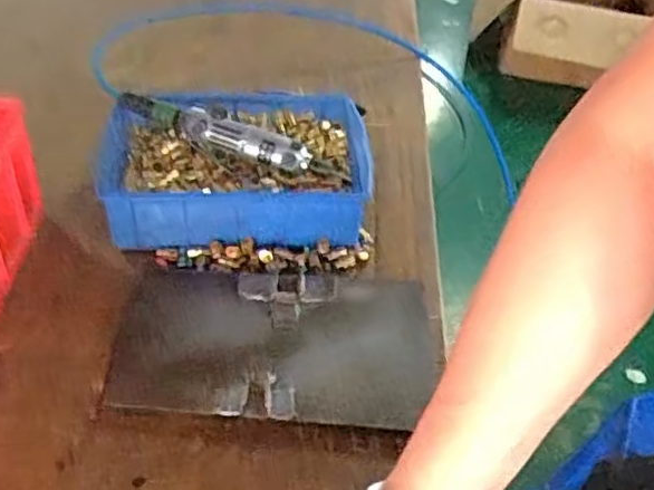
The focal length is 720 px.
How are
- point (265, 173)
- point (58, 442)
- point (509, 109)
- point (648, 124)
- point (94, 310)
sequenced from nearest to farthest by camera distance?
point (648, 124)
point (58, 442)
point (94, 310)
point (265, 173)
point (509, 109)

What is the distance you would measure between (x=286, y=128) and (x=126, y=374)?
14.77 inches

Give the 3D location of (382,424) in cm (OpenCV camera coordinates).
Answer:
(4.8, 15.8, 63.4)

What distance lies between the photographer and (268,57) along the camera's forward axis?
1.147 meters

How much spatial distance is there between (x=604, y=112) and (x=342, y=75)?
0.867m

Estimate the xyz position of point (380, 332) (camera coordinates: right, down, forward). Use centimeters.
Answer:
(5.2, 8.7, 72.0)

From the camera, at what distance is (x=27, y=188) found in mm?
747

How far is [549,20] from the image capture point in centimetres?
224.8

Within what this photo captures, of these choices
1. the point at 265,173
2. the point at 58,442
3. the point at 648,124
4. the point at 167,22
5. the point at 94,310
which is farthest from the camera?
the point at 167,22

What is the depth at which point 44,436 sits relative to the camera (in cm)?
61.0

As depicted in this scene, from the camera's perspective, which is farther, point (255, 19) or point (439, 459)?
point (255, 19)

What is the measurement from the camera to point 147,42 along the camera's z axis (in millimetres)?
1056

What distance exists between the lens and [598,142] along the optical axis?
0.375m

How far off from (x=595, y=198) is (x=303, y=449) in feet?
1.159

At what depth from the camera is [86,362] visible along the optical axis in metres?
0.661

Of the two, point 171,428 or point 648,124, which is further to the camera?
point 171,428

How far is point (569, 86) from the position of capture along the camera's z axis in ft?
7.977

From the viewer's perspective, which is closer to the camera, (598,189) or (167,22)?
(598,189)

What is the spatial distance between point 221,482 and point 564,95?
2.131 m

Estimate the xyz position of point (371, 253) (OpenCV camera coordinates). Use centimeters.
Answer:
(4.9, 1.0, 80.7)

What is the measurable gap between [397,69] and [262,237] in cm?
57.8

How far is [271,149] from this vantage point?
79.5 centimetres

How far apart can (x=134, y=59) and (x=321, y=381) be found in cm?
65.1
